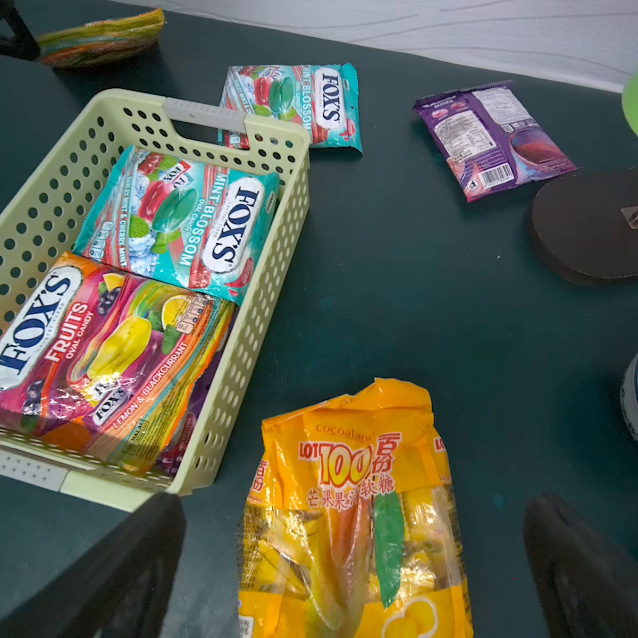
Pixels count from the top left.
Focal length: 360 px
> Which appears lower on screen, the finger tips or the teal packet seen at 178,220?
the finger tips
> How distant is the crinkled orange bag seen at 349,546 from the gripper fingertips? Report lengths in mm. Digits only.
157
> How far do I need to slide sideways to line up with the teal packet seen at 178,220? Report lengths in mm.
159 to the left
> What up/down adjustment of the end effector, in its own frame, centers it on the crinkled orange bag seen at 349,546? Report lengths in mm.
137 down
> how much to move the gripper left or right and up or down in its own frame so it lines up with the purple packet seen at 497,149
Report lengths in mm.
171 to the right / 60 up
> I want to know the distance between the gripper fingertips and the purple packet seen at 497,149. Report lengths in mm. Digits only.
429
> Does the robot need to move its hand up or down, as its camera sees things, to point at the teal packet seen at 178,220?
up
